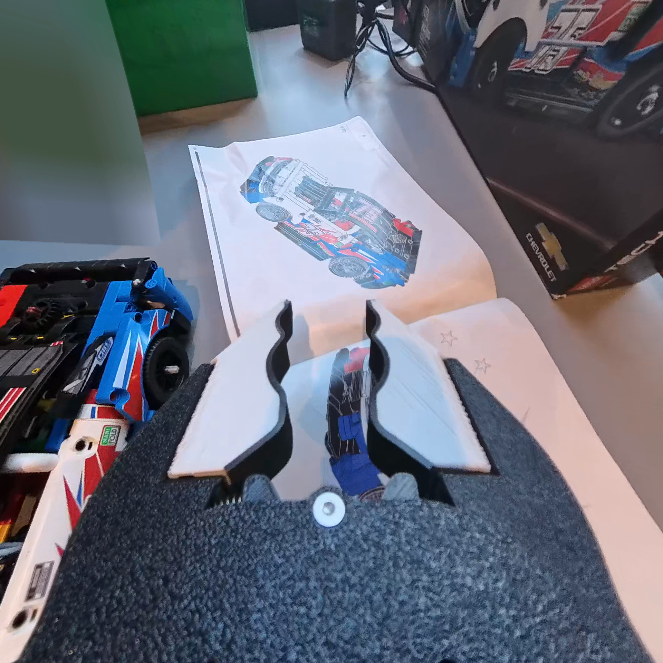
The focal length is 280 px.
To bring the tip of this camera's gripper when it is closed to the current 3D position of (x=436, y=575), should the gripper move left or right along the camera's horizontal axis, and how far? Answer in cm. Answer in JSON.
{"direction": "right", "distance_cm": 1.7}

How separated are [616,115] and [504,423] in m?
0.194

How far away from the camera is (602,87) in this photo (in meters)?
0.155

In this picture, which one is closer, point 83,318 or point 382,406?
point 382,406

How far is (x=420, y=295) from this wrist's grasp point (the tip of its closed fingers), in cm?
7.6

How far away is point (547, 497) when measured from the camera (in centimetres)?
5.8

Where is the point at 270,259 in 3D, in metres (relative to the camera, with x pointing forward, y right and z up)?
(0.219, -0.048, 0.056)

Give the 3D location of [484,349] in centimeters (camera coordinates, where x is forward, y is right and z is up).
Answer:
(18.2, 10.0, -1.2)

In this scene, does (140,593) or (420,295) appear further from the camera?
(420,295)

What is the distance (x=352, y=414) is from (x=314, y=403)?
0.023 meters

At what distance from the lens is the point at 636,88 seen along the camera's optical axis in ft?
0.460

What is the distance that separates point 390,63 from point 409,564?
0.524 meters

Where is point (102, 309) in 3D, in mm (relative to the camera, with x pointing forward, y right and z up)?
(170, -140, 13)

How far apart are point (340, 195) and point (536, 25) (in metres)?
0.170

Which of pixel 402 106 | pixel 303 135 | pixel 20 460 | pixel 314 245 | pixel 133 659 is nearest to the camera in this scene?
pixel 133 659

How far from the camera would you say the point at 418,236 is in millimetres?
218

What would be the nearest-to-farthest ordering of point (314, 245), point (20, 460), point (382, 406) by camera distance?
1. point (382, 406)
2. point (20, 460)
3. point (314, 245)

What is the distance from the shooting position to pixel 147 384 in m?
0.164

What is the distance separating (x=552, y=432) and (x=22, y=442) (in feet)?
0.924

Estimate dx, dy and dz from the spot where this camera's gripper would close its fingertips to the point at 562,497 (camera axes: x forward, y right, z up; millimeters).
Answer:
(-95, 48, -48)

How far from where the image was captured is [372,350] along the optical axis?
107mm

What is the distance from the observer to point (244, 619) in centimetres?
3.9

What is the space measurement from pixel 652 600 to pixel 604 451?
0.214ft

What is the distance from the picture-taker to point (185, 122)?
347 mm

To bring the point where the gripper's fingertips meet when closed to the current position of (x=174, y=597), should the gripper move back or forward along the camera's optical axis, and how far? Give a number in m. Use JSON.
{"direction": "back", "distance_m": 0.111}

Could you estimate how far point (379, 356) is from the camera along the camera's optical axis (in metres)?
0.102

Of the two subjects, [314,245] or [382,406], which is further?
[314,245]
